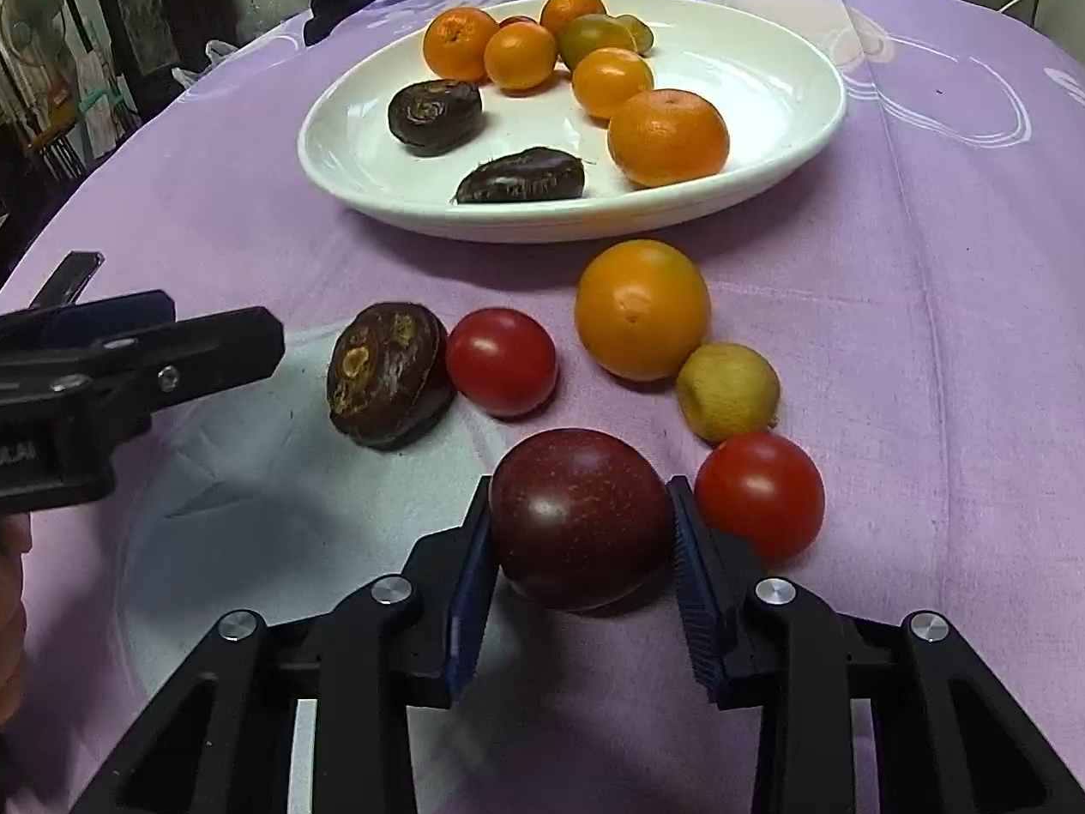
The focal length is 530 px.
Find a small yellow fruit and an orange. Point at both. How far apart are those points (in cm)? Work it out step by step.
Small yellow fruit: at (727, 382), depth ~ 12.2 cm
Orange: at (641, 310), depth ~ 13.0 cm
Gap in the image plane ~ 2.6 cm
Depth gap = 13.0 - 12.2 = 0.8 cm
Distance = sqrt(gap in the image plane**2 + depth gap**2) = sqrt(2.6**2 + 0.8**2) = 2.7 cm
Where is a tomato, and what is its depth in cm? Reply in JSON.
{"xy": [761, 491], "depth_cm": 10.2}
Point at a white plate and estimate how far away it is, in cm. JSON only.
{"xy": [775, 88], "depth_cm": 22.8}
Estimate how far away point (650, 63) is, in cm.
26.4
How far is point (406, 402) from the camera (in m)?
0.133
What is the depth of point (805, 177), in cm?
19.9
